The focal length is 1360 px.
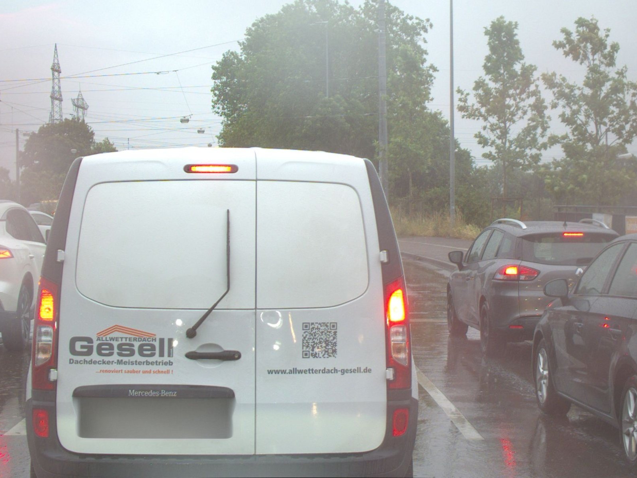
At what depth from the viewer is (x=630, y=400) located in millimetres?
7951

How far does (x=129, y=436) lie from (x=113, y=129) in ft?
4.23

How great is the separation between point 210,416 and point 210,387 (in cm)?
12

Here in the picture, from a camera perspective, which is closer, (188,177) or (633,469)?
(188,177)

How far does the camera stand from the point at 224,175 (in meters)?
5.86

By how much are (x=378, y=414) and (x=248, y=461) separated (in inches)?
23.2

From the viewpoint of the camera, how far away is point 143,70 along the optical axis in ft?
18.9

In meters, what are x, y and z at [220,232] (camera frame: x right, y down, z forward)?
(-0.42, -0.03, 5.80)

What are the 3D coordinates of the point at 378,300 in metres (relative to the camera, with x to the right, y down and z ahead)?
(0.26, 0.26, 5.85)

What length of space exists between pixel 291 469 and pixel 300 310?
658mm

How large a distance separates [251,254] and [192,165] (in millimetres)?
460

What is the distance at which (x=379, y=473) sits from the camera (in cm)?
575

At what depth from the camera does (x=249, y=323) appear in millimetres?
5760

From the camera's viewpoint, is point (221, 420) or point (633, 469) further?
point (633, 469)

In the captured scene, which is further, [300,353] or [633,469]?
[633,469]

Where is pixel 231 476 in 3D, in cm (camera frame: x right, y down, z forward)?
(-37, 100, 576)

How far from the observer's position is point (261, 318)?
5.74 metres

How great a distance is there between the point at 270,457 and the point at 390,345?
0.69 meters

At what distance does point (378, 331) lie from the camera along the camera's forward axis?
5.86 meters

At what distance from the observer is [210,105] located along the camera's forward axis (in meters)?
5.71

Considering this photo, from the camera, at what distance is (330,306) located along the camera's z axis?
580 cm
